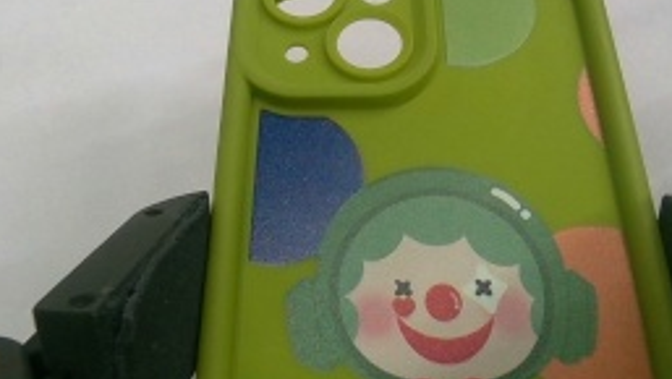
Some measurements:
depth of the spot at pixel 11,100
Around 18.4 cm.
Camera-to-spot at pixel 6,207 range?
Around 16.2 cm.
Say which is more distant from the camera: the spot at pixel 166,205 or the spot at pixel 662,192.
The spot at pixel 662,192.
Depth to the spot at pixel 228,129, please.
Around 9.4 cm.
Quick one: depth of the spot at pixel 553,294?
Around 7.9 cm.
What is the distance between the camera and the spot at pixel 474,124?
Around 9.3 cm.
